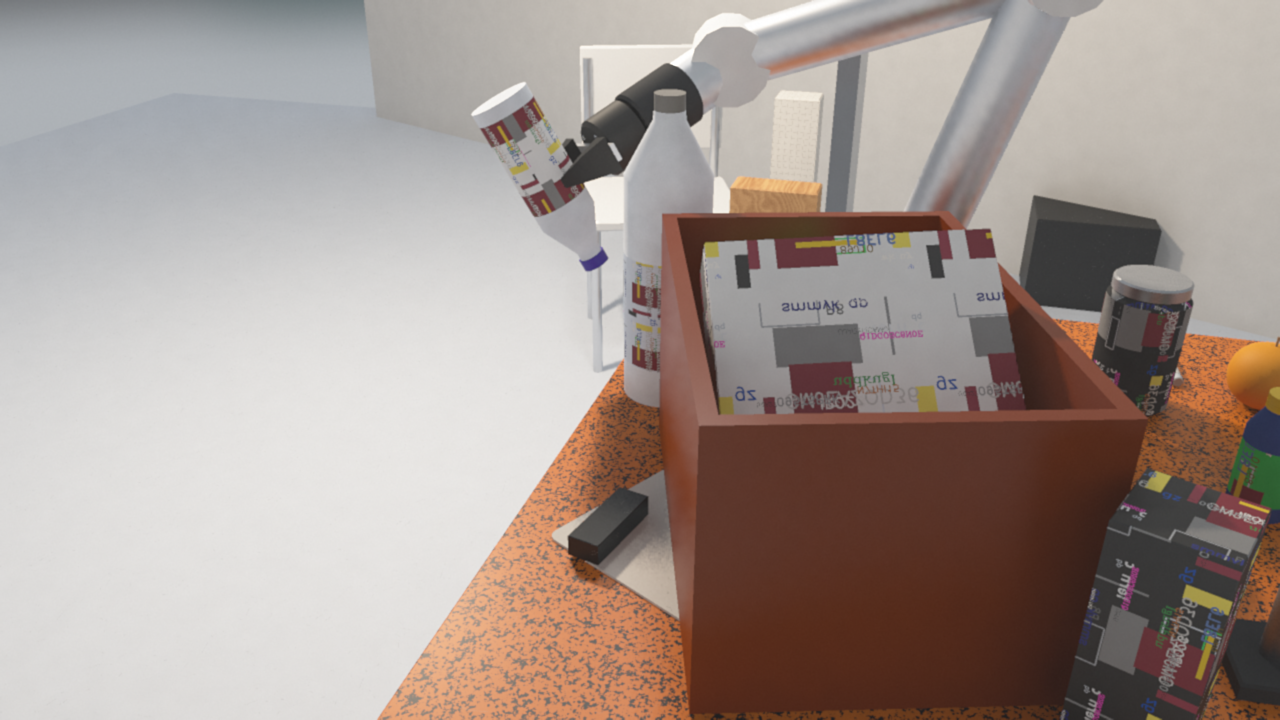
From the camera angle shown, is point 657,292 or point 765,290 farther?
point 657,292

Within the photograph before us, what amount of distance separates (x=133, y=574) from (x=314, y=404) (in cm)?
75.7

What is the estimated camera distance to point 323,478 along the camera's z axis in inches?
98.41

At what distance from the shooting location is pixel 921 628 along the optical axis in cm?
66.2

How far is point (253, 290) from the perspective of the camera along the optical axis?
3550 mm

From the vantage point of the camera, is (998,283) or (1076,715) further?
(998,283)

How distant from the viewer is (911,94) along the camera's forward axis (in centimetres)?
372.9

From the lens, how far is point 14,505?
7.851 feet

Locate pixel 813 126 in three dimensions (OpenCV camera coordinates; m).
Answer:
(0.475, -0.639, 2.843)

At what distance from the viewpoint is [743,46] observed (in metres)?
1.128

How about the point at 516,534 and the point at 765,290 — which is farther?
the point at 516,534

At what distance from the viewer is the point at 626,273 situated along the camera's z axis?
1031mm

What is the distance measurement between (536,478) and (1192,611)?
202.7 centimetres

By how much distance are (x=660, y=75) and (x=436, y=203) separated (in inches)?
134.84

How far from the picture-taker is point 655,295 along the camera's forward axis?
1013mm

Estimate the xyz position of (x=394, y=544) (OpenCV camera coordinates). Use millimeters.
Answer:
(-536, 403, 2265)

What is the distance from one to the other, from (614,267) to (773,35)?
104.42 inches

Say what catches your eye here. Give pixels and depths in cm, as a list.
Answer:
- jar (1144, 332): 100.7 cm
- bottle (541, 171): 107.5 cm
